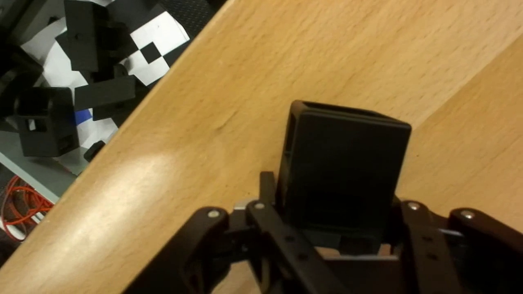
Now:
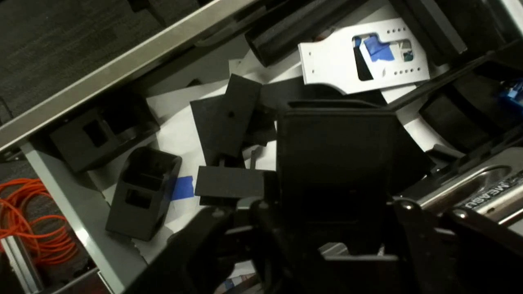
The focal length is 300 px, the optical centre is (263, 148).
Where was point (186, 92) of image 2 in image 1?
[49, 30]
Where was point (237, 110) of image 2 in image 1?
[81, 31]
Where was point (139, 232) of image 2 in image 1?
[49, 151]
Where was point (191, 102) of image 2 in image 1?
[56, 37]
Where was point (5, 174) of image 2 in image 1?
hidden
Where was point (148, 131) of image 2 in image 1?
[27, 71]
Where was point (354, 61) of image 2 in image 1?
out of view
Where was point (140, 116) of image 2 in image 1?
[21, 62]
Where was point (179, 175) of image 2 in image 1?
[75, 103]
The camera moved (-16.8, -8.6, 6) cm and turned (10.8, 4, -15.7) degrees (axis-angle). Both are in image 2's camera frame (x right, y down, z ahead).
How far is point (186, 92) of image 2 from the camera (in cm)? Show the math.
Same point in image 1: (49, 30)
Lens distortion: small
Without the rotation = (49, 30) rotated by (-10.8, -4, 15.7) degrees = (65, 33)
Parallax in x = 65 − 186 = -121 px
Pixels from centre = 65 − 263 = -198 px
Depth = (focal length × move right − pixels from centre × move ahead) ÷ parallax = (300 × (-16.8) − (-198) × 6) ÷ (-121) = (-5040 − (-1188)) ÷ (-121) = -3852 ÷ (-121) = 31.8 cm
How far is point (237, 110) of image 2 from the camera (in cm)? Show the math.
Same point in image 1: (81, 31)
Lens distortion: small
Without the rotation = (81, 31) rotated by (-10.8, -4, 15.7) degrees = (96, 43)
Parallax in x = 96 − 237 = -141 px
Pixels from centre = 96 − 263 = -167 px
Depth = (focal length × move right − pixels from centre × move ahead) ÷ parallax = (300 × (-16.8) − (-167) × 6) ÷ (-141) = (-5040 − (-1002)) ÷ (-141) = -4038 ÷ (-141) = 28.6 cm
